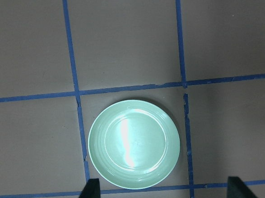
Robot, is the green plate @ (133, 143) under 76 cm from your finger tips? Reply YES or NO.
YES.
